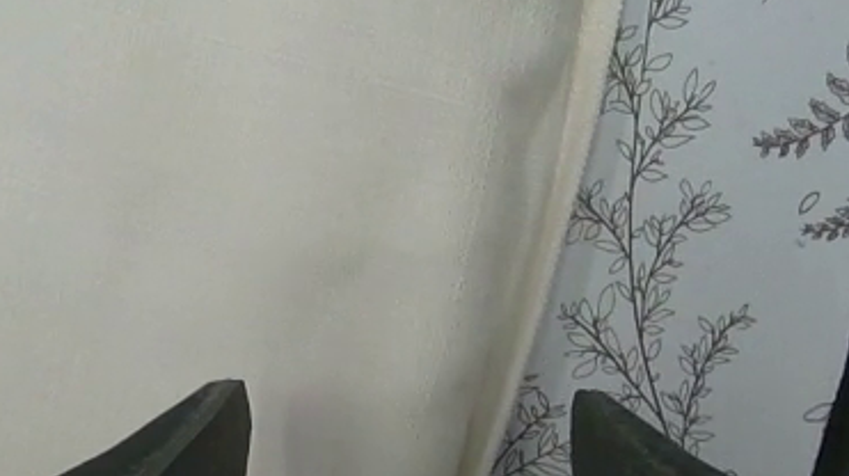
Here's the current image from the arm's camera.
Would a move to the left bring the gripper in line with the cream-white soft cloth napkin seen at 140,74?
Yes.
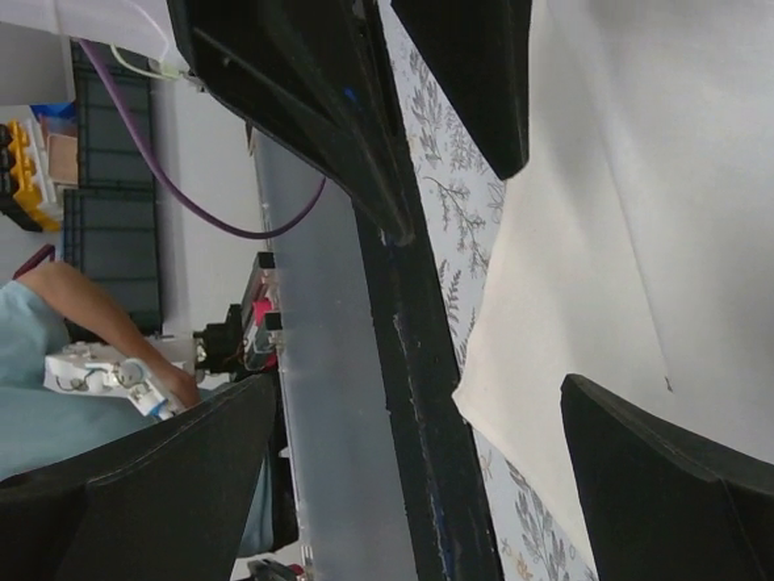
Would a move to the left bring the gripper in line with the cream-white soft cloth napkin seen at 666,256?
No.
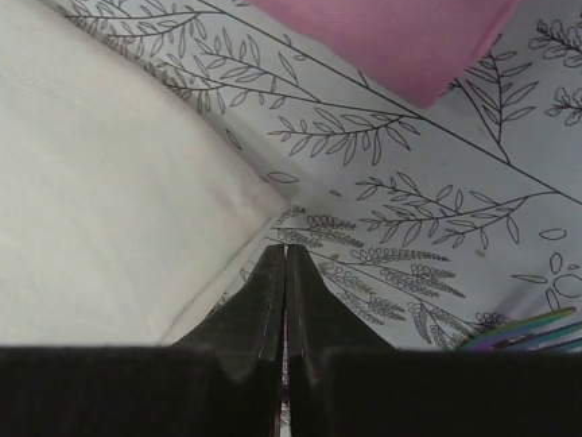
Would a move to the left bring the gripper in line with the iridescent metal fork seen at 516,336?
No.
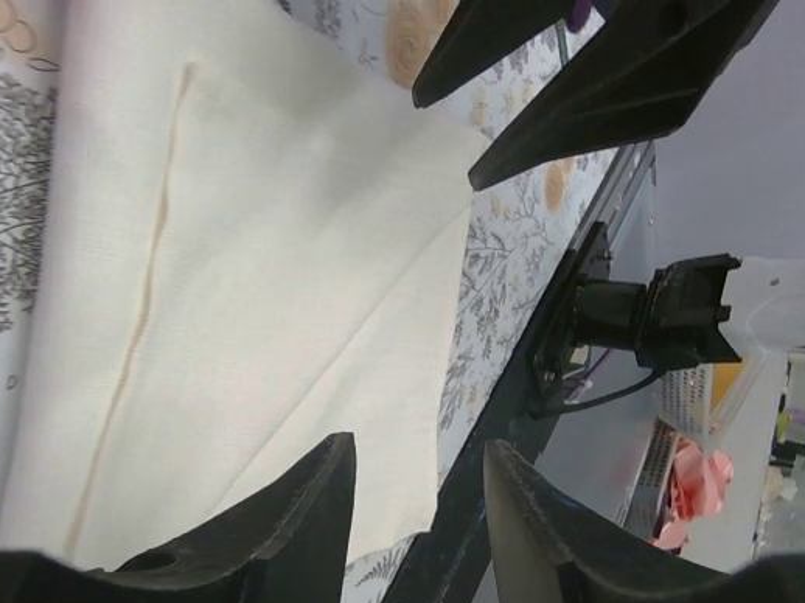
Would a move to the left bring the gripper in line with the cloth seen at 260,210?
Yes.
